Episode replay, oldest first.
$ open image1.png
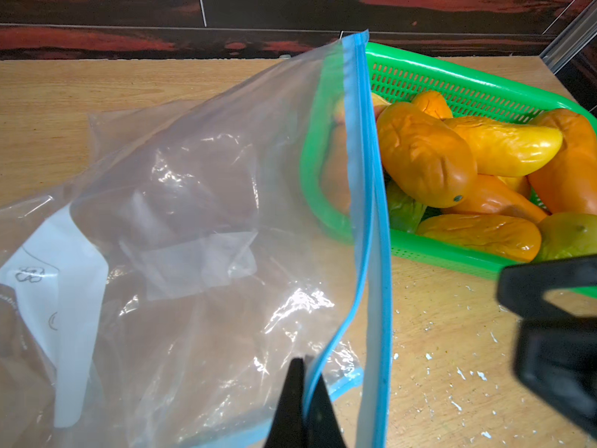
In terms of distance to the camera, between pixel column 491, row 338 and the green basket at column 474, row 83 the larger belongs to the green basket at column 474, row 83.
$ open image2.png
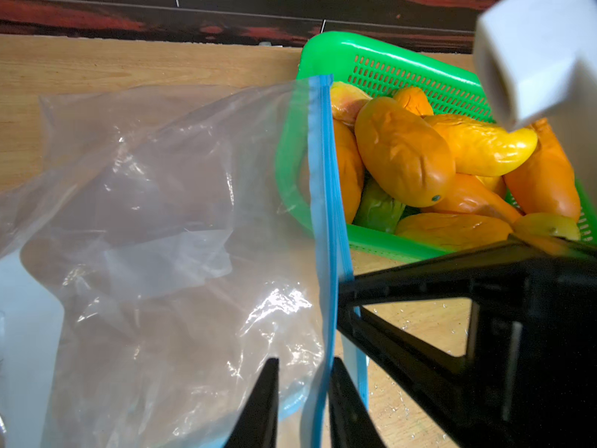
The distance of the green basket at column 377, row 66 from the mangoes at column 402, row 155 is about 16.7 cm.
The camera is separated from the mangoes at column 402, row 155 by 23.1 cm.
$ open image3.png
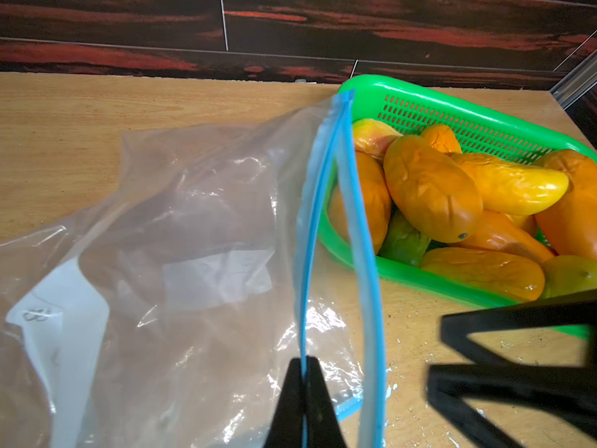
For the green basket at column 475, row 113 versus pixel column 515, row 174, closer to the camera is pixel column 515, row 174.
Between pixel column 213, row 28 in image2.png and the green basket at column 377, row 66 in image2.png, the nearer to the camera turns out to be the green basket at column 377, row 66 in image2.png.
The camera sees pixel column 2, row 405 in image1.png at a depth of 19.0 cm.
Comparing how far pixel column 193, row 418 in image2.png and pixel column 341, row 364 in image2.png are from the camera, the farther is pixel column 193, row 418 in image2.png.
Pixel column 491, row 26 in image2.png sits 7.4 cm from the camera.
